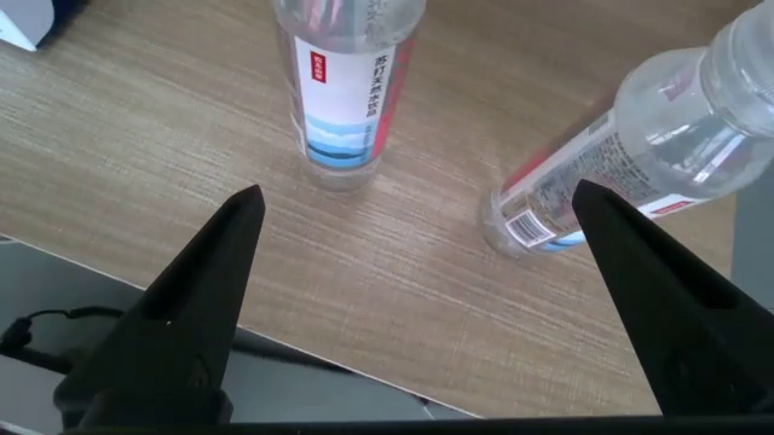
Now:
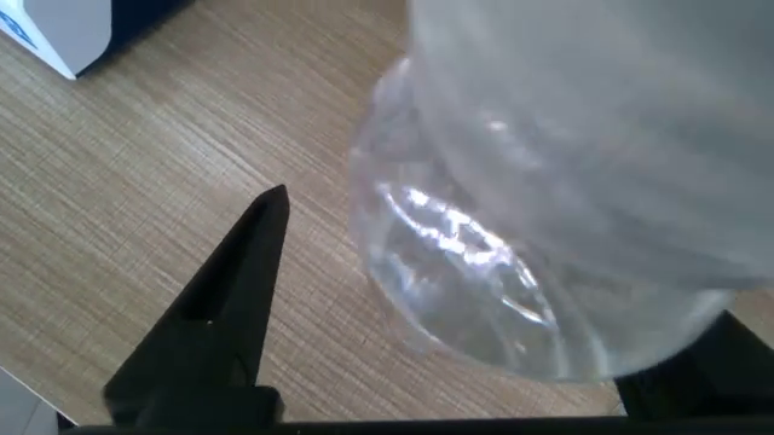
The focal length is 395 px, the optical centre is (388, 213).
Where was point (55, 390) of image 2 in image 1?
[88, 259]
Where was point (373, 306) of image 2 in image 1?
[299, 166]
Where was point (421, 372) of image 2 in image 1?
[343, 202]
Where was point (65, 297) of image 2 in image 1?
[77, 201]
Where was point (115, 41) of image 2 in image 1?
[57, 19]
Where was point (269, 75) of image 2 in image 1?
[184, 22]
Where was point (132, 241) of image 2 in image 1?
[114, 156]
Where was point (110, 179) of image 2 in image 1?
[85, 117]
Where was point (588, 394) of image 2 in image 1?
[465, 195]
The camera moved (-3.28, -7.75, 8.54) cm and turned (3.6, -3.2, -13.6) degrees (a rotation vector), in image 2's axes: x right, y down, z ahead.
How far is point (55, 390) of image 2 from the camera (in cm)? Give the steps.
Match in image 1: (88, 259)
Lens distortion: small
Corrected for the turn = (88, 259) rotated by (-3.6, 3.2, 13.6) degrees = (115, 215)
Disparity in y = 215 − 390 = -175 px
Pixels from centre = 215 − 213 = 2 px
Depth = (focal length × move down − pixels from centre × move ahead) ÷ disparity = (395 × (-7.75) − 2 × 8.54) ÷ (-175) = (-3061.25 − 17.08) ÷ (-175) = -3078.33 ÷ (-175) = 17.6 cm
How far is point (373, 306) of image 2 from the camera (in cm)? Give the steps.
Match in image 1: (299, 166)
Lens distortion: small
Corrected for the turn = (299, 166) rotated by (-3.6, 3.2, 13.6) degrees = (333, 174)
Disparity in y = 174 − 306 = -132 px
Pixels from centre = 174 − 213 = -39 px
Depth = (focal length × move down − pixels from centre × move ahead) ÷ disparity = (395 × (-7.75) − (-39) × 8.54) ÷ (-132) = (-3061.25 − (-333.06)) ÷ (-132) = -2728.19 ÷ (-132) = 20.7 cm
